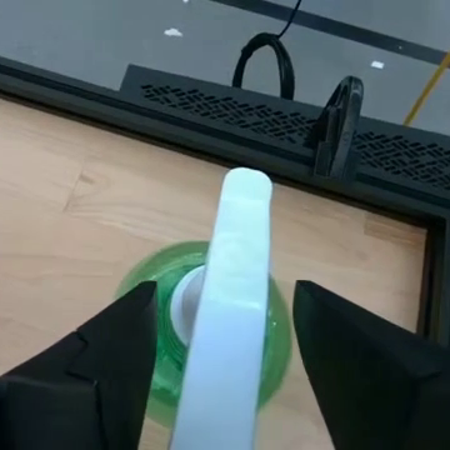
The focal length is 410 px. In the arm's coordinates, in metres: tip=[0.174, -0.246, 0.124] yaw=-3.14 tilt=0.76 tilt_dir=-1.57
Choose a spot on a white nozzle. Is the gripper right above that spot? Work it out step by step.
White nozzle: at (214, 425)
Spot straight below the gripper: (223, 295)
Offset right in the image ≈ -0.006 m
Offset up in the image ≈ -0.030 m
Image right, in the arm's axes = (cos(yaw), sin(yaw)) = (cos(-3.14), sin(-3.14)) = (-1.000, -0.002)
Image up, in the arm's axes = (-sin(yaw), cos(yaw)) = (0.002, -1.000)
Move = offset right · image right + offset up · image up = -0.006 · (-1.000, -0.002) + (-0.030) · (0.002, -1.000) = (0.006, 0.030) m
Target = tip + move = (0.174, -0.246) + (0.006, 0.030) = (0.180, -0.216) m
Distance to move = √(0.006² + 0.030²) = 0.031 m
Lined up (within 0.02 m)? 0.031 ≥ 0.02, so no
